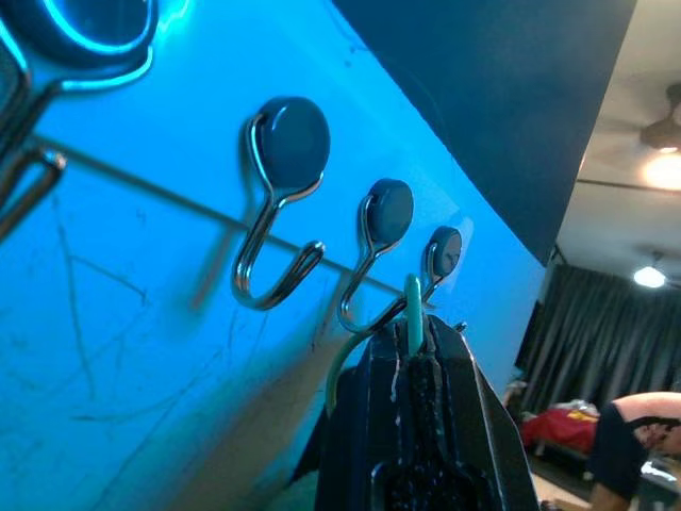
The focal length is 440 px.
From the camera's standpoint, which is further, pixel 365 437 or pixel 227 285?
pixel 227 285

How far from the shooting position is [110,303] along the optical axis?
0.073 m

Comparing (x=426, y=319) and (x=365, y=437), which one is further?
(x=426, y=319)

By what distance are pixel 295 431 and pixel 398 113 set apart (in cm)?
9.4

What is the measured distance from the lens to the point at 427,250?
5.89 inches

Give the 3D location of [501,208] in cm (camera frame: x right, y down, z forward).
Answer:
(7.3, -2.2, 20.1)

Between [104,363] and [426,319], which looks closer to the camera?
[104,363]

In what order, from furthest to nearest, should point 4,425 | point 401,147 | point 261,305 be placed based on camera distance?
point 401,147 → point 261,305 → point 4,425

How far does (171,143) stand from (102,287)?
2.6cm

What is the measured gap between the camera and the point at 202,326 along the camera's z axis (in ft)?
0.289

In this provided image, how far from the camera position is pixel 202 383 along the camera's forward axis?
0.303ft

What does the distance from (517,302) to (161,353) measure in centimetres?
22.8

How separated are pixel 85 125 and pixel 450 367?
7.3 centimetres

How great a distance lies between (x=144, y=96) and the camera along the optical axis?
2.55 inches

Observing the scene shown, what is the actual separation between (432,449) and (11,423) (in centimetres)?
6.6

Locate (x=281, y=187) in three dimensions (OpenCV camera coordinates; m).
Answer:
(-0.012, -0.013, 0.085)

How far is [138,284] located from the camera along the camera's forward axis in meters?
0.075

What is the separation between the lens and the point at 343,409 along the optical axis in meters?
0.078

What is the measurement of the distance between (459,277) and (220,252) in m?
0.120

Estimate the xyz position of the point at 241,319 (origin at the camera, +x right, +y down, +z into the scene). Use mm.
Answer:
(-23, 14, 95)

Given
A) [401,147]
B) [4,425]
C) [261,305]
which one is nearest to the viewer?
[4,425]

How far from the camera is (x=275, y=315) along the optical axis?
10.3 centimetres

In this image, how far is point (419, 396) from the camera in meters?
0.076
